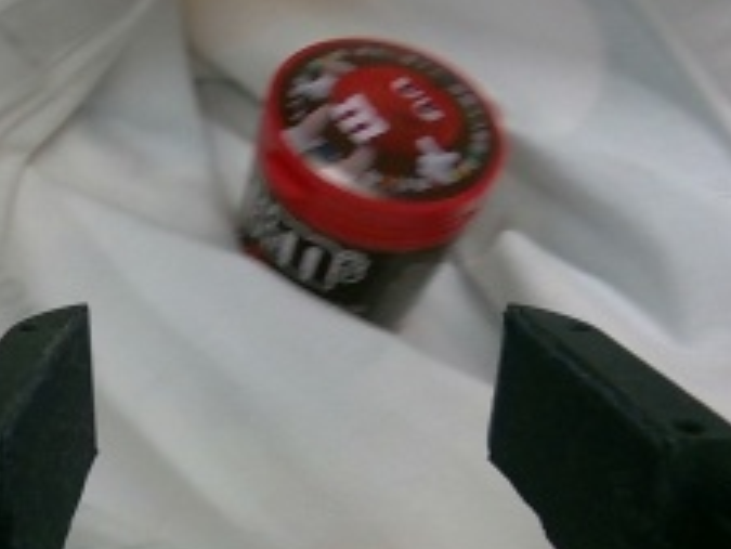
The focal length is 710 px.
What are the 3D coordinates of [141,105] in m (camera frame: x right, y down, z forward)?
(-0.077, -0.058, 0.236)

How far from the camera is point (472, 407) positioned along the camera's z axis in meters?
0.182

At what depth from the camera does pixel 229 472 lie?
6.45 inches

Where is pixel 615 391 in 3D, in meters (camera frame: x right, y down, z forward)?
(0.027, 0.013, 0.083)

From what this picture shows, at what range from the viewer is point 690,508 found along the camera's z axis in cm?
7.5

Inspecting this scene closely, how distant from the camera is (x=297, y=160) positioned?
174mm

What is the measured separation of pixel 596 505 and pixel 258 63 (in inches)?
8.11

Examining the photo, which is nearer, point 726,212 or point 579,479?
point 579,479

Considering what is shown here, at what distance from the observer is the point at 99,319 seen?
0.577 feet

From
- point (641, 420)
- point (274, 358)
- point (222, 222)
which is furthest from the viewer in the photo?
point (222, 222)

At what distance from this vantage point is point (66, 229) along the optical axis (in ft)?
0.621

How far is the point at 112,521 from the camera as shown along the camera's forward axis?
158 mm

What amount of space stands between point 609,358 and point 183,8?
0.724ft

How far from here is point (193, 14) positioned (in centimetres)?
26.0

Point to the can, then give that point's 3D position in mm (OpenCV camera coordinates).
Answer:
[378, 167], at (2, -26, 176)

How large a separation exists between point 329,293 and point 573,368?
11.5 centimetres

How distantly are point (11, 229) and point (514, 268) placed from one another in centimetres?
15.6

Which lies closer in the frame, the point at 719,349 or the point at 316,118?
the point at 316,118
